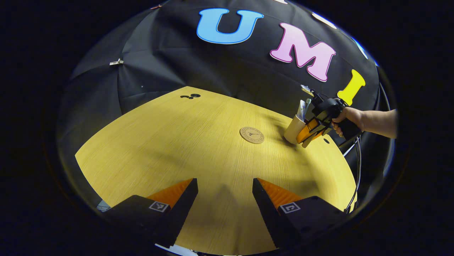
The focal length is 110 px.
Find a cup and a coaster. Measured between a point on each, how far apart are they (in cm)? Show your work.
Cup: pixel (294, 129), depth ≈ 36.0 cm
Coaster: pixel (252, 135), depth ≈ 37.8 cm
Offset across the image ≈ 16.1 cm
Depth offset = 37.8 - 36.0 = 1.8 cm
Distance = √(offset across the image² + depth offset²) = √(16.1² + 1.8²) = 16.2 cm
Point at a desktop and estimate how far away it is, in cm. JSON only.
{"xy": [184, 142], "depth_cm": 27.4}
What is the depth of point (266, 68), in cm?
46.6
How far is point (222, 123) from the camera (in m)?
0.39
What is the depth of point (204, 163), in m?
0.24
